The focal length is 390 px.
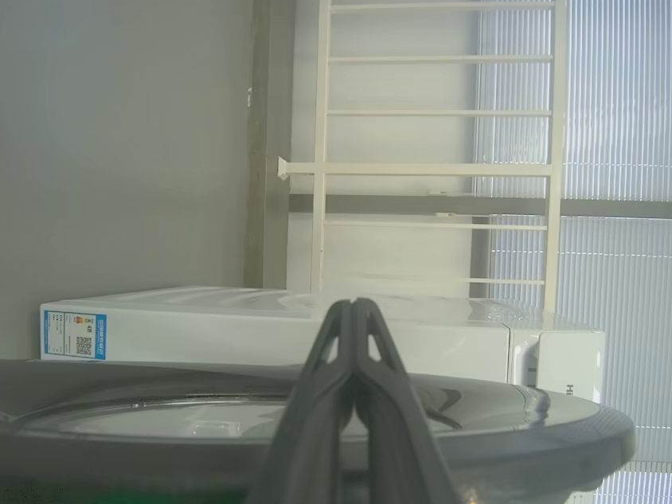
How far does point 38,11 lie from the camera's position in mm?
514

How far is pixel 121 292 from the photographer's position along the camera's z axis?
26.77 inches

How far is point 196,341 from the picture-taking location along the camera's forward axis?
0.513 meters

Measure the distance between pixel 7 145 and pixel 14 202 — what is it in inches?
2.88

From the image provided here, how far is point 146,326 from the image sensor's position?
53.1 cm

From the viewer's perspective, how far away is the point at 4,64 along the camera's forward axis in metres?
0.482

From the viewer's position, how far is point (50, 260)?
0.564m

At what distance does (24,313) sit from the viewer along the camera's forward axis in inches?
20.97

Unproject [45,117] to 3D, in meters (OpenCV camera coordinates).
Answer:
(-0.406, -0.188, 0.543)

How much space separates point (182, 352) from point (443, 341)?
13.19 inches

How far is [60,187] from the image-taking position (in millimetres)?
571

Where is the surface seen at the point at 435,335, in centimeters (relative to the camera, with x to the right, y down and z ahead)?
(12.2, 10.3, 46.6)

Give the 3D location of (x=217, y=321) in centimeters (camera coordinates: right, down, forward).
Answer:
(-15.1, 8.9, 50.7)

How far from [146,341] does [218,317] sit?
112mm

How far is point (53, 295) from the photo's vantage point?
0.571m
